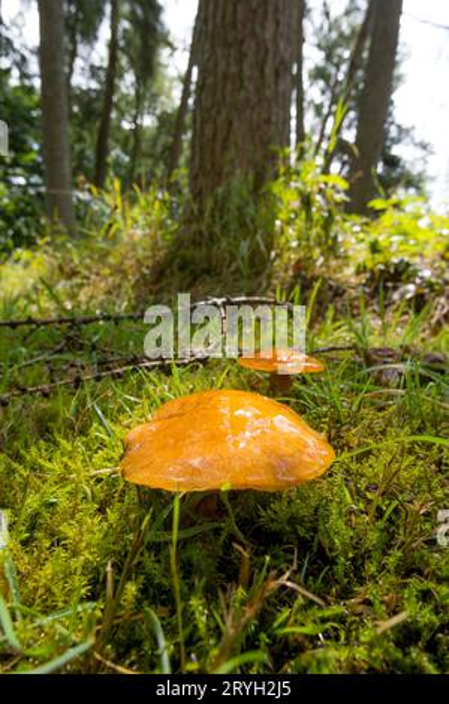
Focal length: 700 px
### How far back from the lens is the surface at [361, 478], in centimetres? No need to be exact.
approximately 35 centimetres

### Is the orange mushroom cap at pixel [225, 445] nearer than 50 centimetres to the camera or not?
yep

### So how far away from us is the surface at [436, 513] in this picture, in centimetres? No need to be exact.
approximately 34 centimetres

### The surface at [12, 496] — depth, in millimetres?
approximately 345 millimetres

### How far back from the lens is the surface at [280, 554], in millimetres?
approximately 330 millimetres

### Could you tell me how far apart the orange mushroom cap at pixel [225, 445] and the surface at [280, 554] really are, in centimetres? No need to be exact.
approximately 6 centimetres

